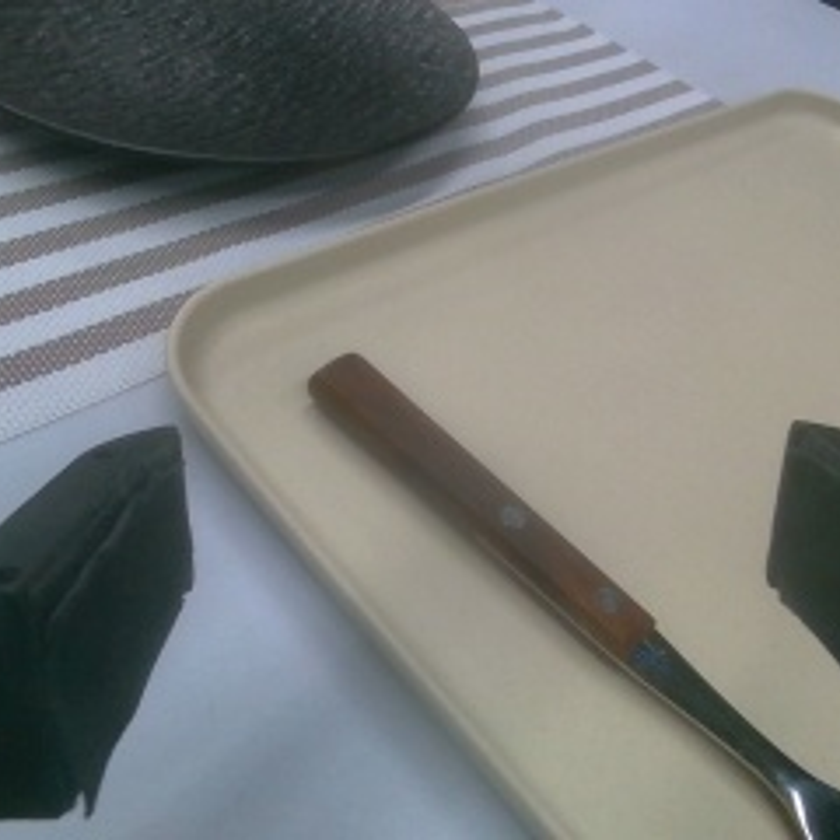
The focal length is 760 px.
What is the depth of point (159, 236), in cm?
23.6
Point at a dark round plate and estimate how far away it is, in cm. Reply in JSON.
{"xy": [201, 78], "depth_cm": 29.5}
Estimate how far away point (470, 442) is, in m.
0.199
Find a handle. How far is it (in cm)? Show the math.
Pixel: (351, 390)
Edge pixels: (325, 367), (638, 642)
Apparent size = sqrt((638 - 325)^2 + (642 - 367)^2) = 417 px
Physical size ≈ 9.7 cm
Depth = focal length * physical size / apparent size = 760 * 9.7 / 417 = 17.7 cm
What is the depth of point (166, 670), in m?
0.149
